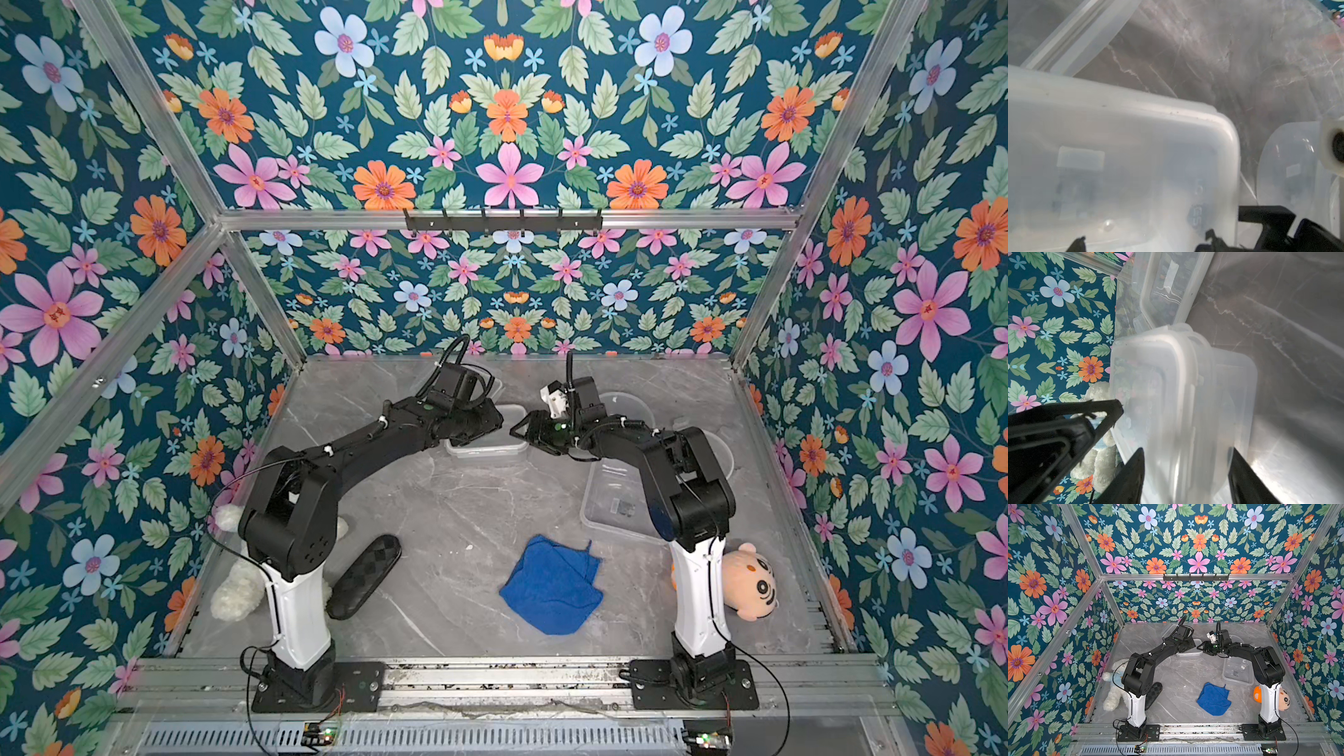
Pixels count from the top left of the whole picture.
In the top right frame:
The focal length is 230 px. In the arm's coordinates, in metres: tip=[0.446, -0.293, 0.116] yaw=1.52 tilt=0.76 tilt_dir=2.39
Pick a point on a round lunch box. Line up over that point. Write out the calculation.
Round lunch box: at (1283, 162)
Where the gripper would land: (1088, 199)
Gap right in the picture ≈ 0.259 m
Gap up in the picture ≈ 0.014 m
Picture right, in the arm's axes = (cos(yaw), sin(yaw)) = (cos(1.52), sin(1.52)) = (0.051, 0.999)
Picture up, in the arm's axes = (-sin(yaw), cos(yaw)) = (-0.999, 0.051)
Move = gap right × picture right + gap up × picture up = 0.259 × (0.051, 0.999) + 0.014 × (-0.999, 0.051) = (-0.001, 0.259) m
Goal = tip + move = (0.446, -0.293) + (-0.001, 0.259) = (0.445, -0.034) m
Length of the move = √((-0.001)² + 0.259²) = 0.259 m
Lined up already (within 0.02 m)? 0.259 ≥ 0.02, so no
